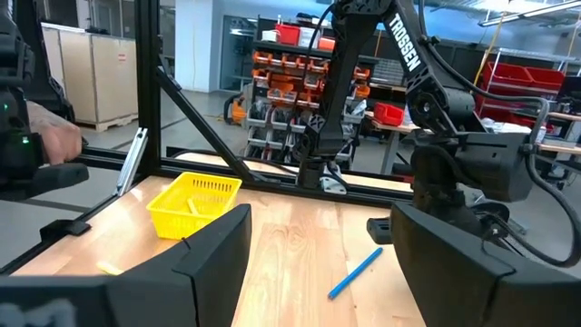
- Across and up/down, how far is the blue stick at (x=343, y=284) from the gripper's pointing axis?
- Right: 2.3 inches, down: 9.4 inches.
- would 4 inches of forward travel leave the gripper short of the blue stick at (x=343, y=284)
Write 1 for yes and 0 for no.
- 1
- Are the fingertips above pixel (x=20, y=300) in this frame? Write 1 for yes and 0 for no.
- 1.
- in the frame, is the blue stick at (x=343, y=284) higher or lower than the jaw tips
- Lower.
